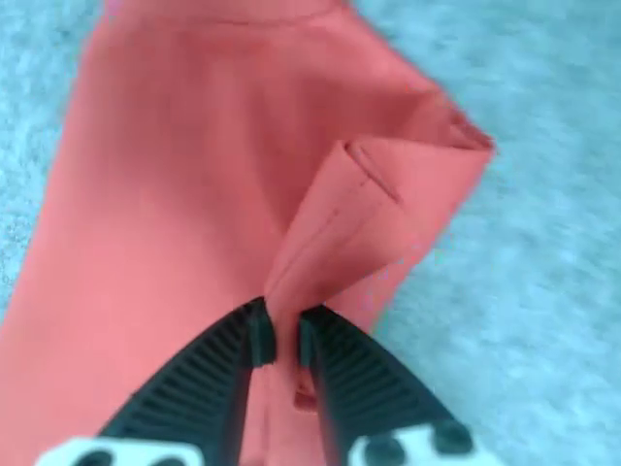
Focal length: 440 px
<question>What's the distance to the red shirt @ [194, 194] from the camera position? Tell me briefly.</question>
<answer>The distance from the camera to the red shirt @ [194, 194] is 15.3 centimeters.</answer>
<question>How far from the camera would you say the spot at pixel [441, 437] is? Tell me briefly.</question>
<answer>The estimated depth of the spot at pixel [441, 437] from the camera is 7.6 centimeters.</answer>
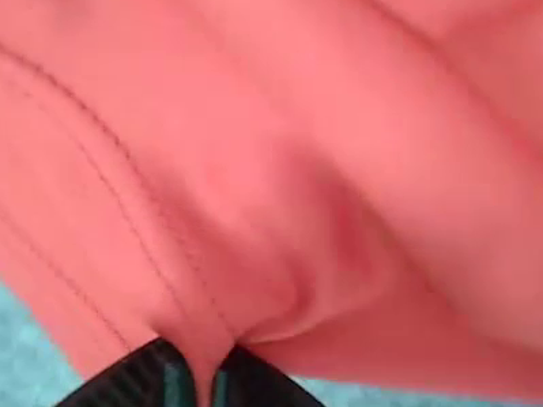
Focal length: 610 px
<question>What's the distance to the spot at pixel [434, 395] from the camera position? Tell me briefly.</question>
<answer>The distance from the camera to the spot at pixel [434, 395] is 14.6 centimeters.</answer>
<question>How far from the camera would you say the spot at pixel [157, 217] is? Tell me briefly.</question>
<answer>The estimated depth of the spot at pixel [157, 217] from the camera is 11.9 centimeters.</answer>
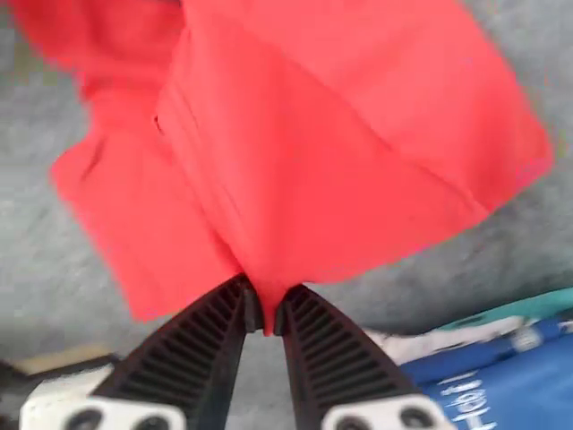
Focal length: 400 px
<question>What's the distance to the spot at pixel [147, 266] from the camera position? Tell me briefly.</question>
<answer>The distance from the camera to the spot at pixel [147, 266] is 23.5 centimeters.</answer>
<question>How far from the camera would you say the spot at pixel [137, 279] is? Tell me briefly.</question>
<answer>The estimated depth of the spot at pixel [137, 279] from the camera is 23.8 centimeters.</answer>
